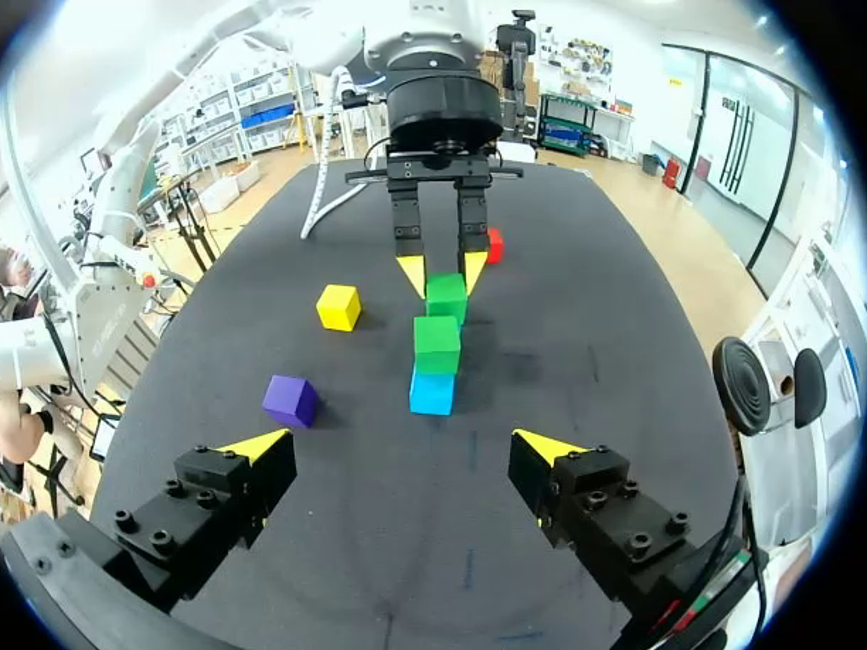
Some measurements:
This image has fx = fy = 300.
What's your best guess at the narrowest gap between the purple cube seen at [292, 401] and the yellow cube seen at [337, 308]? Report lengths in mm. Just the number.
72

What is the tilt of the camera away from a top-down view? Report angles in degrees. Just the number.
40

